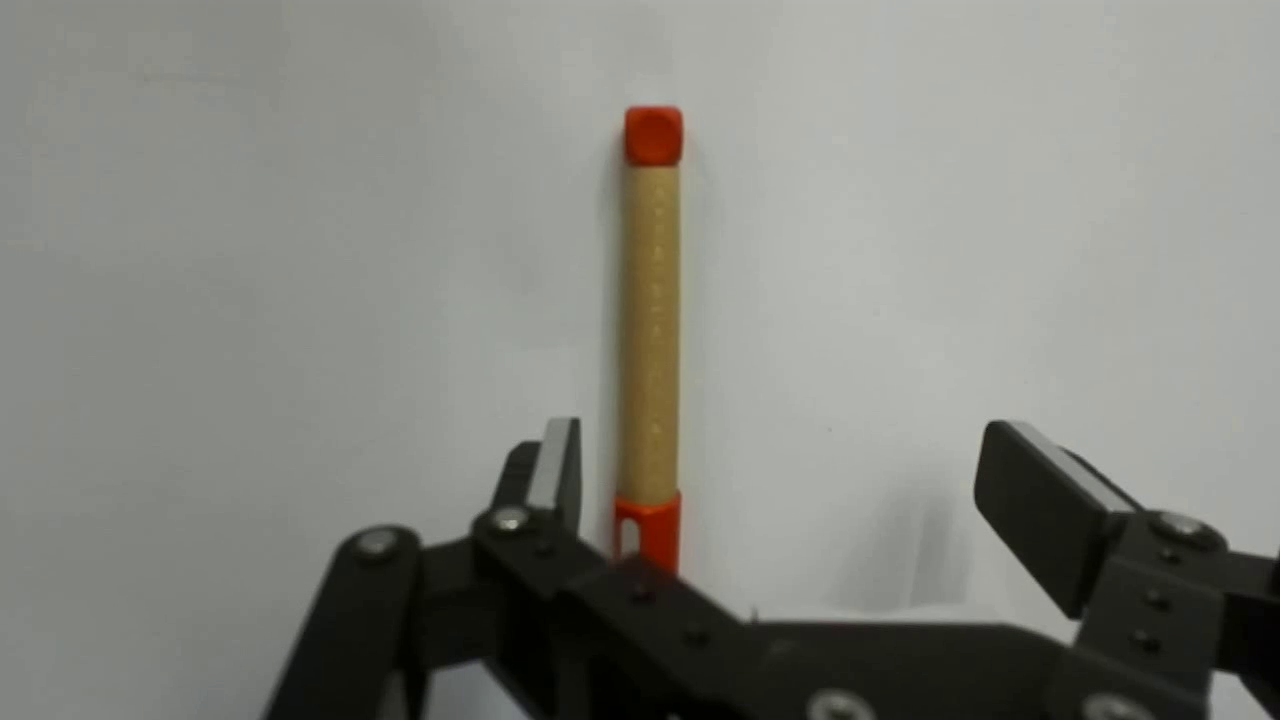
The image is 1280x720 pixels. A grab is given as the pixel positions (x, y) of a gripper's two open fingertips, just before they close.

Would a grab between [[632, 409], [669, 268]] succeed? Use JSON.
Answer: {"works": false, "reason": "too_narrow"}

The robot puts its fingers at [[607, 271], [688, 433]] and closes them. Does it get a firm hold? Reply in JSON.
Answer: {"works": false, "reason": "too_narrow"}

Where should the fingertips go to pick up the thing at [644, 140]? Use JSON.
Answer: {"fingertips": [[575, 339], [725, 343]]}

